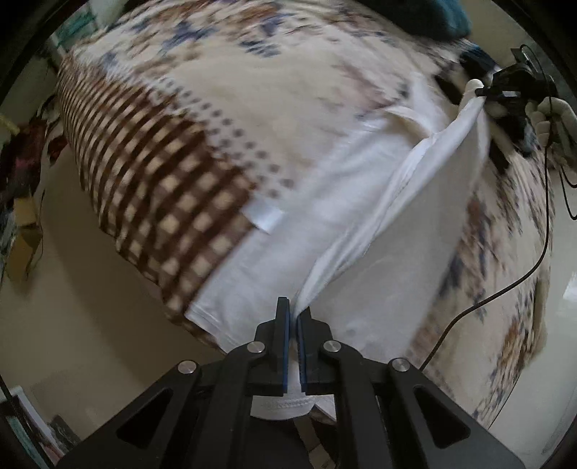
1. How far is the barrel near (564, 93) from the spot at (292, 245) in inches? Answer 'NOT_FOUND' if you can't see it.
NOT_FOUND
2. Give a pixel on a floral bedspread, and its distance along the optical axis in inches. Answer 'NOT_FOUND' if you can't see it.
(252, 90), 9.3 inches
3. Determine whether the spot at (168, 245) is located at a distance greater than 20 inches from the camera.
No.
